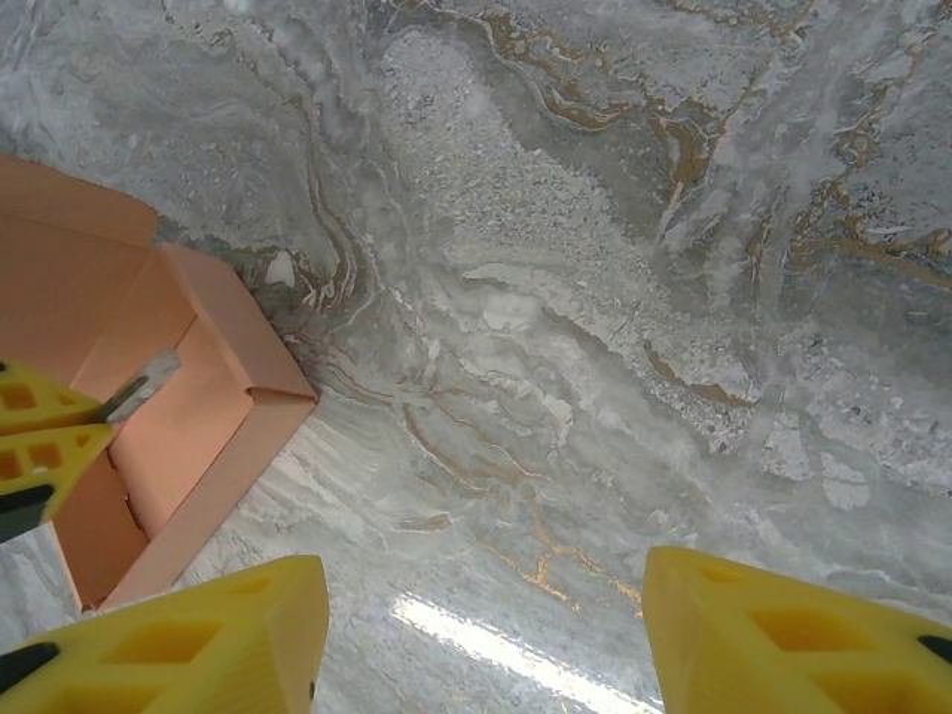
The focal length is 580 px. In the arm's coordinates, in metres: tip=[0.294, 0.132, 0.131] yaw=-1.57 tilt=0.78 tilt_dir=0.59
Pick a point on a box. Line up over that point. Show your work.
Box: at (194, 402)
Where the gripper would land: (653, 515)
Gap right in the picture ≈ -0.243 m
Gap up in the picture ≈ 0.053 m
Picture right, in the arm's axes = (cos(yaw), sin(yaw)) = (cos(-1.57), sin(-1.57)) = (0.001, -1.000)
Picture up, in the arm's axes = (-sin(yaw), cos(yaw)) = (1.000, 0.001)
Move = gap right * picture right + gap up * picture up = -0.243 * (0.001, -1.000) + 0.053 * (1.000, 0.001) = (0.053, 0.243) m
Goal = tip + move = (0.294, 0.132) + (0.053, 0.243) = (0.347, 0.375) m
Length of the move = sqrt(0.053^2 + 0.243^2) = 0.249 m
Lined up before the move (within 0.02 m)? 0.249 >= 0.02, so no
